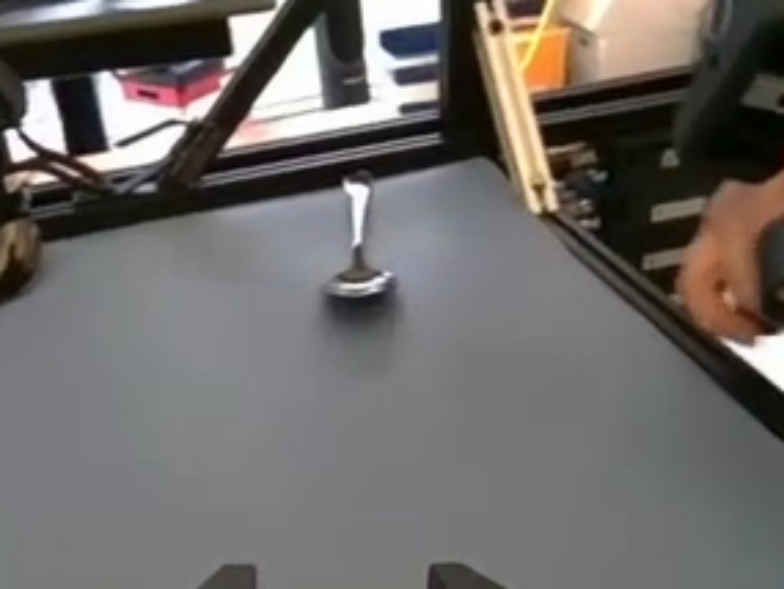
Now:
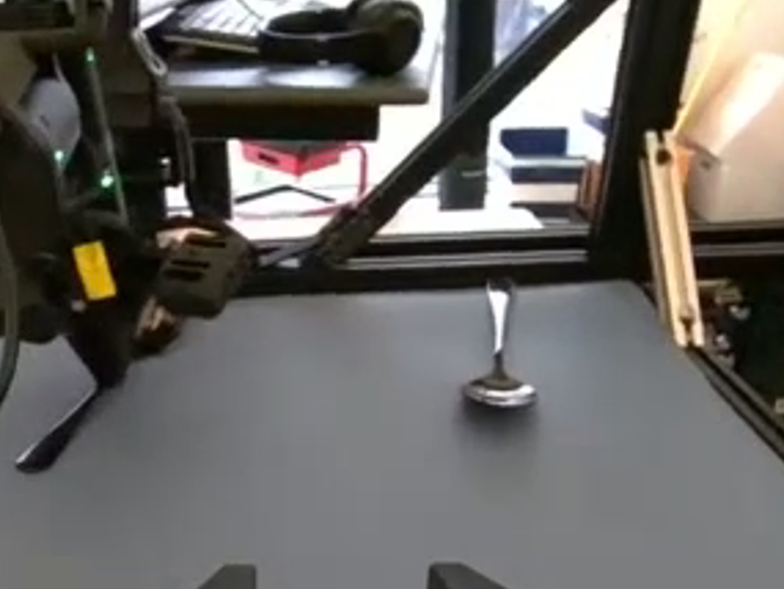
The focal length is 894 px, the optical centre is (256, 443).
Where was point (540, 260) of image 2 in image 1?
[395, 149]
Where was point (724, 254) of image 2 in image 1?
[574, 118]
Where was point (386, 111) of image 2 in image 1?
[236, 22]
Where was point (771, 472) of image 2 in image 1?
[623, 320]
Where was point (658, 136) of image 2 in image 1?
[488, 6]
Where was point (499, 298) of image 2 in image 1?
[359, 193]
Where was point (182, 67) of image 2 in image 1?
[24, 5]
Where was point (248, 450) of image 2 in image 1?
[115, 378]
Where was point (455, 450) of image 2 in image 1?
[319, 346]
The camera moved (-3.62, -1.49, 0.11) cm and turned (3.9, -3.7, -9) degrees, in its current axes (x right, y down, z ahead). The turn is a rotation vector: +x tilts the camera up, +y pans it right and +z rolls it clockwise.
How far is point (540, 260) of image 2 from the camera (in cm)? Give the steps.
Match in image 1: (395, 149)
Lens distortion: small
Corrected for the turn = (395, 149) rotated by (-3.9, 3.7, 9) degrees = (491, 241)
Shift in x = 491 − 540 = -49 px
Pixels from centre = 491 − 256 = 235 px
Depth = (focal length × move right − pixels from centre × move ahead) / shift = (894 × (-3.62) − 235 × 0.11) / (-49) = (-3236.28 − 25.85) / (-49) = -3262.13 / (-49) = 66.6 cm
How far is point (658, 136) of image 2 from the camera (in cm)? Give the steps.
Match in image 1: (488, 6)
Lens distortion: small
Corrected for the turn = (488, 6) rotated by (-3.9, 3.7, 9) degrees = (604, 116)
Shift in x = 604 − 658 = -54 px
Pixels from centre = 604 − 256 = 348 px
Depth = (focal length × move right − pixels from centre × move ahead) / shift = (894 × (-3.62) − 348 × 0.11) / (-54) = (-3236.28 − 38.28) / (-54) = -3274.56 / (-54) = 60.6 cm
